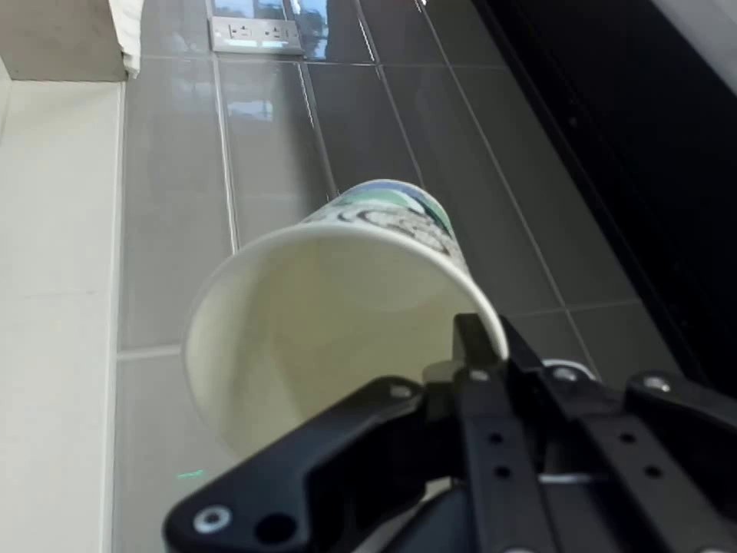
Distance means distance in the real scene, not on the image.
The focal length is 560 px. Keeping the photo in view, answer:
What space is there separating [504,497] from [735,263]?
0.54 metres

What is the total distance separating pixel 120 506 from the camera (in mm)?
397

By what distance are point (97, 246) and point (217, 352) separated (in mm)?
395

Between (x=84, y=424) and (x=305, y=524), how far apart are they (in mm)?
399

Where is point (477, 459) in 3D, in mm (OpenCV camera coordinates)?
(18, 30, 90)

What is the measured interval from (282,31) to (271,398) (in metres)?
0.66

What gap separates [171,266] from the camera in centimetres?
51.5

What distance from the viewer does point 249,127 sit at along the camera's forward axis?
63.3cm

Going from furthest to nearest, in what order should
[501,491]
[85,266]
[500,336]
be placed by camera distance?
[85,266]
[500,336]
[501,491]

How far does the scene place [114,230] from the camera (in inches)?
20.67

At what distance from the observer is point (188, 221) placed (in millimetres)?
547

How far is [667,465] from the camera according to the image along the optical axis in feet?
0.29

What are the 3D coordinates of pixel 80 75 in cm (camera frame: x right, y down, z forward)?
(-30.0, -21.0, 59.9)

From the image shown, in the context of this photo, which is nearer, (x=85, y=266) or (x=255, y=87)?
(x=85, y=266)

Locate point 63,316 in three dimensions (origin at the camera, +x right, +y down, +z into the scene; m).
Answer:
(-0.249, 0.032, 0.468)

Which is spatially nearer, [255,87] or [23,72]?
[23,72]

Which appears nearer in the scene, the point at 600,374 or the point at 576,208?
the point at 600,374

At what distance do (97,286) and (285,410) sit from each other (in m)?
0.36

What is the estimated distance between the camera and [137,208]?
1.783 feet

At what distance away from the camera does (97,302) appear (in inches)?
18.94

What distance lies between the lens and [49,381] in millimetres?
436

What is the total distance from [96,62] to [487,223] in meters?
0.44

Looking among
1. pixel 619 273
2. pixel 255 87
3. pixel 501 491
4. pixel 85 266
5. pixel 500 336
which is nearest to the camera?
pixel 501 491
